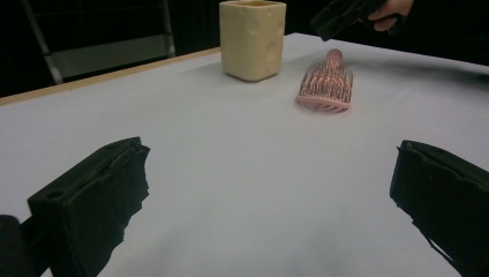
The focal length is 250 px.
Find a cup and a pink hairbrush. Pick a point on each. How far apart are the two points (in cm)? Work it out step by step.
Cup: pixel (251, 19), depth ~ 35.3 cm
Pink hairbrush: pixel (324, 94), depth ~ 32.6 cm
Offset in the image plane ~ 14.5 cm
Depth offset = 35.3 - 32.6 = 2.7 cm
Distance = sqrt(offset in the image plane**2 + depth offset**2) = sqrt(14.5**2 + 2.7**2) = 14.7 cm
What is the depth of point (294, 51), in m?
0.564
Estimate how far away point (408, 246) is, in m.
0.166
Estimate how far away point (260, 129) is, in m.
0.288
